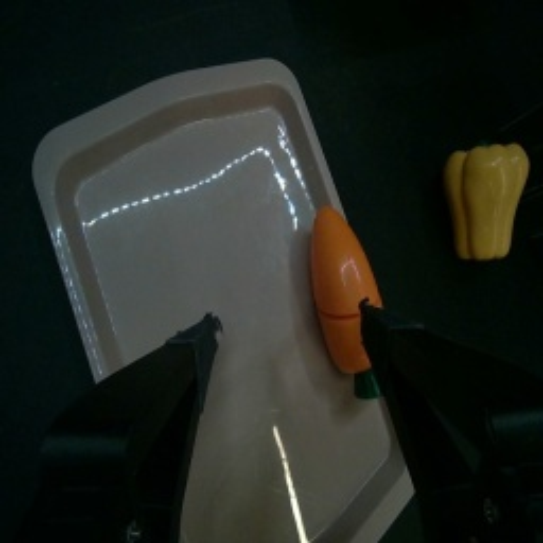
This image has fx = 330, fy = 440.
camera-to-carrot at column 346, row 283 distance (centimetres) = 17.1
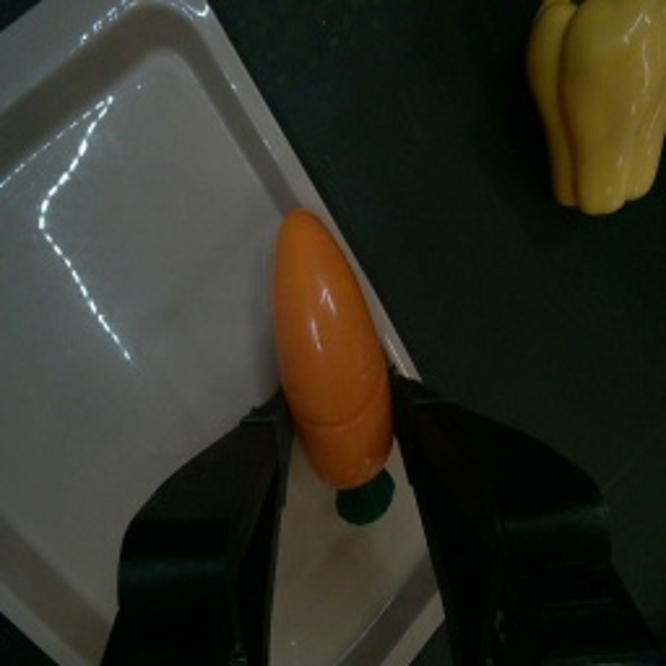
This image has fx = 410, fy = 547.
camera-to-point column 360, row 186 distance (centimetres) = 14.2
